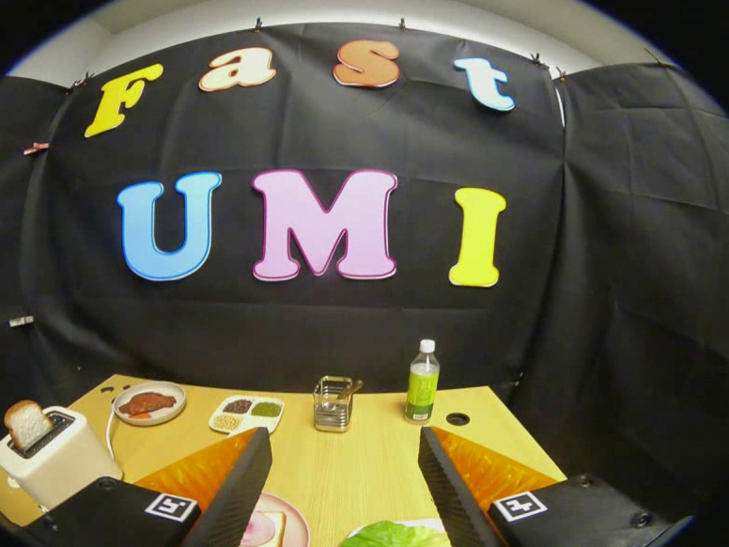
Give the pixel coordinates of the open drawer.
open drawer not visible
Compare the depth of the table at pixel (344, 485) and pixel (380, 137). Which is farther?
pixel (380, 137)
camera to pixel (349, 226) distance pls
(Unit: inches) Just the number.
30.9
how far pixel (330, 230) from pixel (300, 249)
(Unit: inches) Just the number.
3.7
